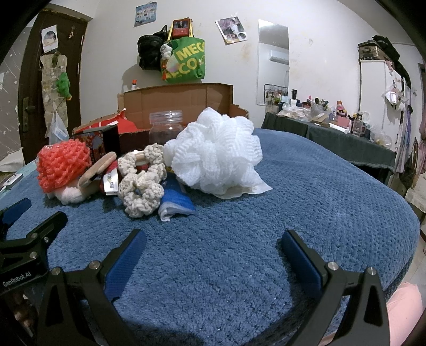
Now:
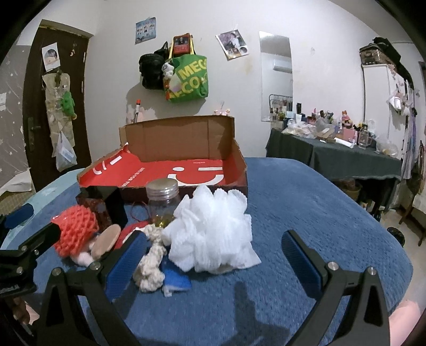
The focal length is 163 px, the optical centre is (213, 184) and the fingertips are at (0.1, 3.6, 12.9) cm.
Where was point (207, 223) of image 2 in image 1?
[216, 130]
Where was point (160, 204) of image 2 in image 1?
[161, 132]
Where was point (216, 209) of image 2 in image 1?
[226, 122]
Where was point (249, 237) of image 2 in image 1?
[259, 153]
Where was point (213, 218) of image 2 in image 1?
[223, 126]
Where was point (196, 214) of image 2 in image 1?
[204, 124]
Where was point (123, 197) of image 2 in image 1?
[118, 147]
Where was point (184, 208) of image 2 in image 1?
[191, 123]
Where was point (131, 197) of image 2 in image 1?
[129, 146]
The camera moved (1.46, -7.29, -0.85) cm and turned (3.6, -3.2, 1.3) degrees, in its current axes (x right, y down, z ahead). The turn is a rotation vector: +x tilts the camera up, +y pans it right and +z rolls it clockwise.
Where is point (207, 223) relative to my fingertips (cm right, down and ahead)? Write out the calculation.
Same point in image 1: (216, 130)
Lens distortion: small
With the camera's turn undone = (216, 130) rotated by (-3.6, 3.2, -1.3) degrees = (224, 141)
Disparity in y = 141 - 223 = -82 px
Pixels from centre = 141 - 184 = -43 px
Depth = (focal length * move down - pixels from centre * move ahead) / disparity = (163 * (-7.29) - (-43) * (-0.85)) / (-82) = (-1188.27 - 36.55) / (-82) = -1224.82 / (-82) = 14.9 cm
Right of the camera = (x - centre x) * depth / focal length = (207 - 213) * 14.9 / 163 = -0.5 cm
Down from the camera = (y - centre y) * depth / focal length = (223 - 184) * 14.9 / 163 = 3.6 cm
From the fingertips = (right, down, depth) - fingertips = (-0.5, 3.6, 14.9) - (0.1, 3.6, 12.9) = (-0.6, 0.0, 2.0) cm
Between the fingers? no
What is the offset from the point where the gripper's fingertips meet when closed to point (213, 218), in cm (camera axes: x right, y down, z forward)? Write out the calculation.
Same point in image 1: (223, 126)
Lens distortion: small
With the camera's turn undone = (223, 126) rotated by (-3.6, 3.2, -1.3) degrees = (231, 137)
Disparity in y = 137 - 218 = -81 px
Pixels from centre = 137 - 184 = -47 px
Depth = (focal length * move down - pixels from centre * move ahead) / disparity = (163 * (-7.29) - (-47) * (-0.85)) / (-81) = (-1188.27 - 39.95) / (-81) = -1228.22 / (-81) = 15.2 cm
Right of the camera = (x - centre x) * depth / focal length = (213 - 213) * 15.2 / 163 = 0.0 cm
Down from the camera = (y - centre y) * depth / focal length = (218 - 184) * 15.2 / 163 = 3.2 cm
From the fingertips = (right, down, depth) - fingertips = (0.0, 3.2, 15.2) - (0.1, 3.6, 12.9) = (-0.1, -0.4, 2.3) cm
Between the fingers? no
